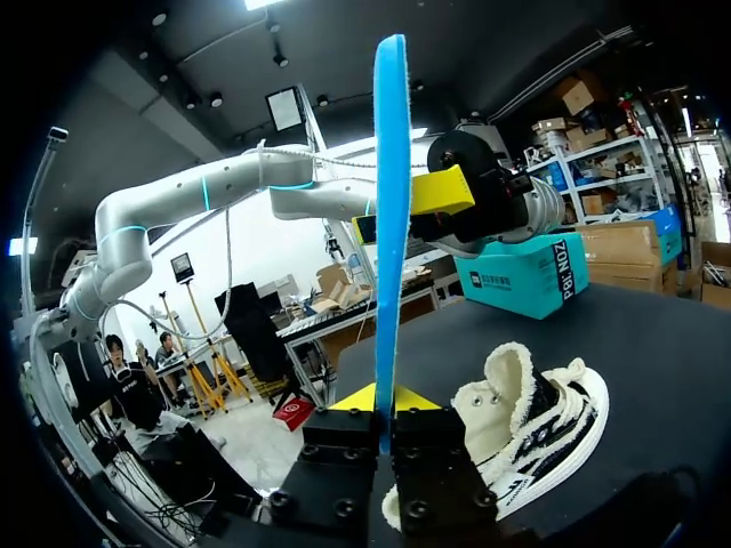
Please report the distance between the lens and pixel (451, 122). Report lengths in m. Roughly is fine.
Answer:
3.0 metres.
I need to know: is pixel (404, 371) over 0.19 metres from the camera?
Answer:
Yes.
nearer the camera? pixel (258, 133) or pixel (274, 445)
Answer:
Pixel (274, 445).
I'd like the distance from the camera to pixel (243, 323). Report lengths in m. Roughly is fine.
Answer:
1.7 metres.
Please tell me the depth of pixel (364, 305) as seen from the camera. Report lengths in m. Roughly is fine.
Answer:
1.4 metres.
